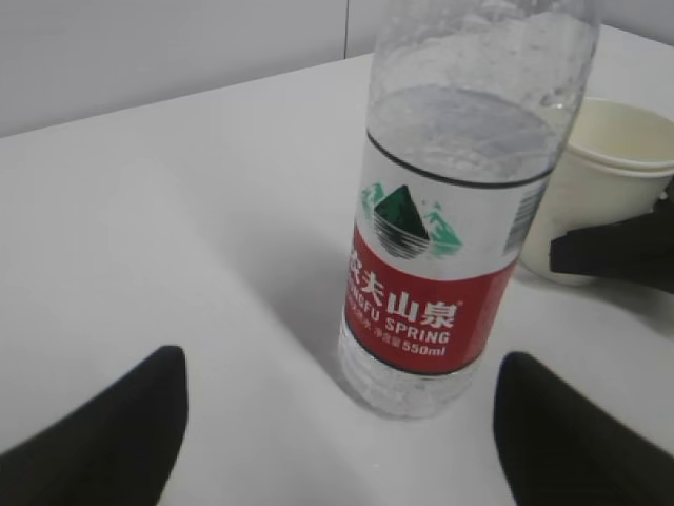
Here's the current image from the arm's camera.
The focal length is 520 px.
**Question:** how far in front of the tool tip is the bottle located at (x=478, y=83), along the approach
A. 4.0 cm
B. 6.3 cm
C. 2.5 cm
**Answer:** A

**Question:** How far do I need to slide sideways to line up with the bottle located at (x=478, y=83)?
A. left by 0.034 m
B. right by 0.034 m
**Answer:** B

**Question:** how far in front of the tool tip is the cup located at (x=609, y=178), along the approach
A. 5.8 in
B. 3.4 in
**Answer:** A

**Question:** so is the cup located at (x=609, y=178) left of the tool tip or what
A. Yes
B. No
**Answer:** B

